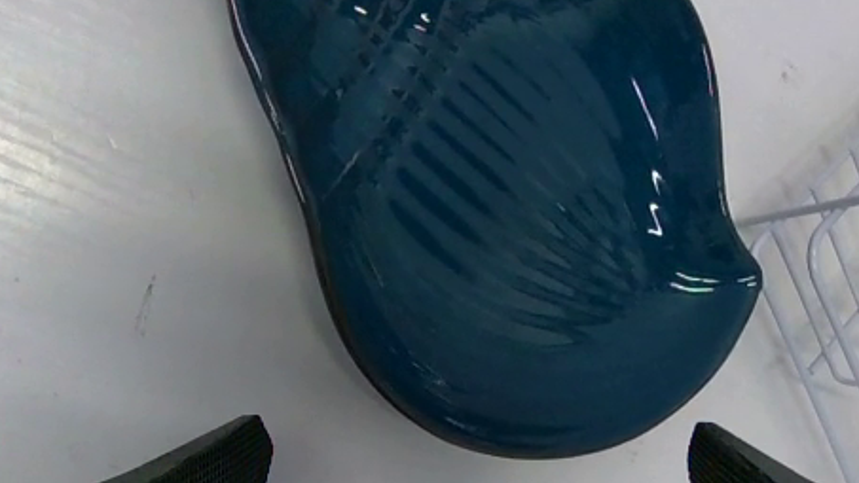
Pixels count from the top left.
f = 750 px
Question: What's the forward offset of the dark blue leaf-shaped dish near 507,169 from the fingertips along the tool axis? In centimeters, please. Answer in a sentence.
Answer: Counting only the direction the gripper points, the dark blue leaf-shaped dish near 507,169 is ahead of the jaw tips by 10.7 centimeters.

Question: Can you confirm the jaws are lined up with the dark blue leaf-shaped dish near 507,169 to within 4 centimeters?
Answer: Yes

